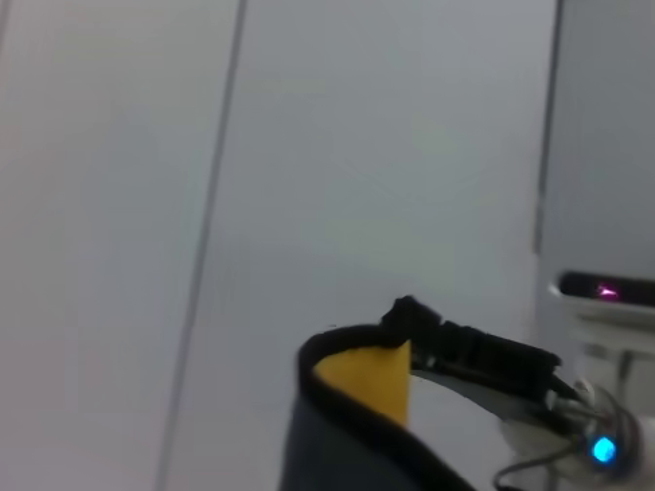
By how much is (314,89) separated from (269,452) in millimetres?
472

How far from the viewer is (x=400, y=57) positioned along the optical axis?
1104 mm

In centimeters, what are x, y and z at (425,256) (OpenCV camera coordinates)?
(12.1, 1.3, 101.2)

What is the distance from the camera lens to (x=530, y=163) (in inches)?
41.38

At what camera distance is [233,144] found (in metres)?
1.070

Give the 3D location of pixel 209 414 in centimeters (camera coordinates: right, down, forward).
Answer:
(-14.0, 20.1, 98.1)

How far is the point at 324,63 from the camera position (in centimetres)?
110.3

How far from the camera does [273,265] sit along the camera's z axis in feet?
3.348

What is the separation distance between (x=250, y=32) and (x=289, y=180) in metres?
0.223

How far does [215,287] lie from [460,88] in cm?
41.6

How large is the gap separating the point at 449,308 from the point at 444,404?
11.3 cm

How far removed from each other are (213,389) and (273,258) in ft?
0.571

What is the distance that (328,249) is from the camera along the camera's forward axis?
3.354 feet

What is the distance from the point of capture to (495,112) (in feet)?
3.528

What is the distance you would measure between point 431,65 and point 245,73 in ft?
0.821

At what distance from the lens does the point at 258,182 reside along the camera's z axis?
1.055 metres

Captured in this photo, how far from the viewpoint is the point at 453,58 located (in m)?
1.101

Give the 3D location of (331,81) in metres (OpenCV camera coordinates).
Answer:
(0.005, -0.221, 1.096)
